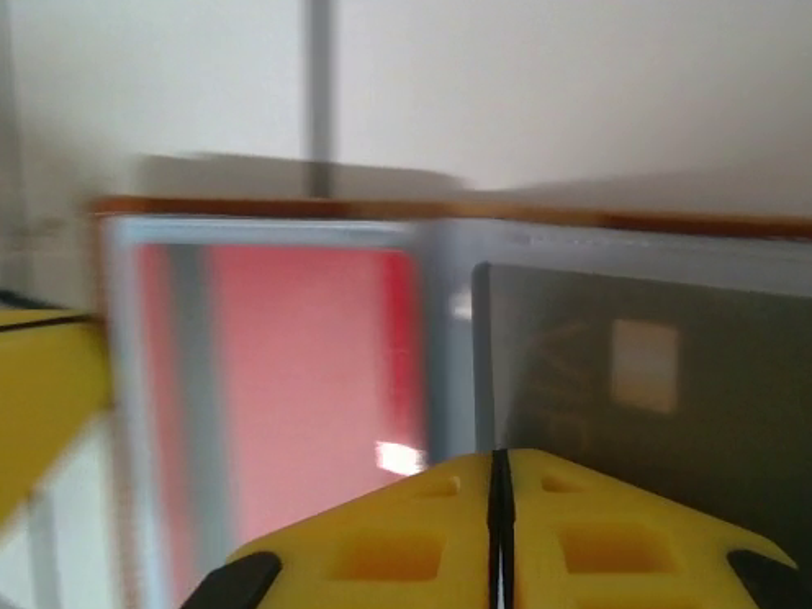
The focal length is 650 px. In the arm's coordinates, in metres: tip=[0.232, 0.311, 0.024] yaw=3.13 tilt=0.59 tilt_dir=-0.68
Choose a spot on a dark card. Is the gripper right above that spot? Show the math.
Dark card: pixel (683, 403)
Going straight down, the gripper lands at: (528, 461)
Offset right in the picture: about 0.024 m
Offset up in the picture: about 0.012 m
Picture right, in the arm's axes = (cos(yaw), sin(yaw)) = (cos(3.13), sin(3.13)) = (-1.000, 0.012)
Picture up, in the arm's axes = (-sin(yaw), cos(yaw)) = (-0.012, -1.000)
Move = offset right * picture right + offset up * picture up = 0.024 * (-1.000, 0.012) + 0.012 * (-0.012, -1.000) = (-0.024, -0.012) m
New position = tip + move = (0.232, 0.311) + (-0.024, -0.012) = (0.208, 0.299) m
Distance to move = sqrt((-0.024)^2 + (-0.012)^2) = 0.027 m
Lined up (within 0.02 m)? 0.027 >= 0.02, so no
